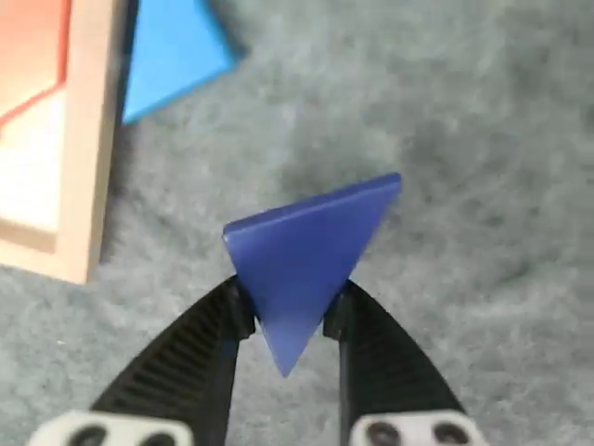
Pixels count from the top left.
Judging by depth only, is the point at (405, 177) nearer to the viewer than the dark blue triangle at (307, 260)? (yes/no) -> No
Judging by depth only, is the point at (86, 67) nearer to the viewer than the point at (121, 244)? (yes/no) -> Yes
Judging by depth only, is the point at (15, 344) nearer to the viewer than the point at (308, 61)? (yes/no) -> No
Next, the distance between the dark blue triangle at (307, 260) and the point at (15, 344). -> ~12.9 cm
How far are the point at (121, 244) and the point at (210, 93) from each other? -> ~6.0 cm
Could you estimate how far the point at (176, 188) is from the camera? -> ~13.0 cm
Guess how far the point at (210, 93) is from the lens. -> ~11.6 cm
